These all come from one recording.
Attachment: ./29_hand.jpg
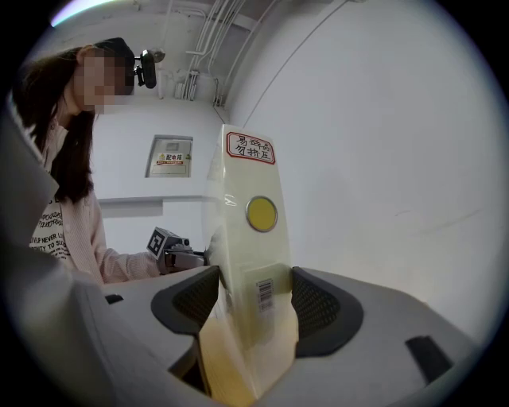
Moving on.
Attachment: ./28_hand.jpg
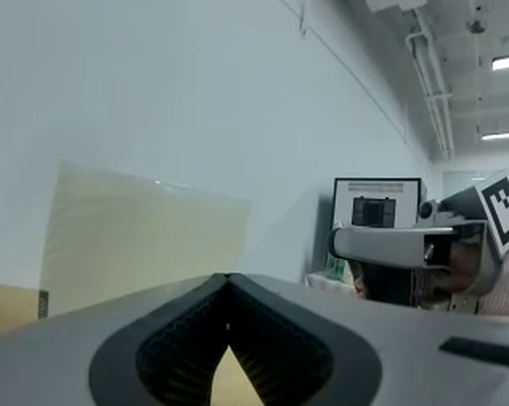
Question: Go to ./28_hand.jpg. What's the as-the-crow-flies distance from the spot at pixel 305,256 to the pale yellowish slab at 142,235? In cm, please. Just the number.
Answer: 115.8

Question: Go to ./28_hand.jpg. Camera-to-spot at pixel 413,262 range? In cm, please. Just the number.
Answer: 18.1

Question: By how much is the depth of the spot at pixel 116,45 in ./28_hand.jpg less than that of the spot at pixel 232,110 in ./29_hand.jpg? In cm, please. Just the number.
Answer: 88.9

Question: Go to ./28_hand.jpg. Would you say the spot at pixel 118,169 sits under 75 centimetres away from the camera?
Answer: yep

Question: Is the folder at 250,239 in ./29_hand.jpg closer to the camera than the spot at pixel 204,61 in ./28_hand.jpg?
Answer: yep

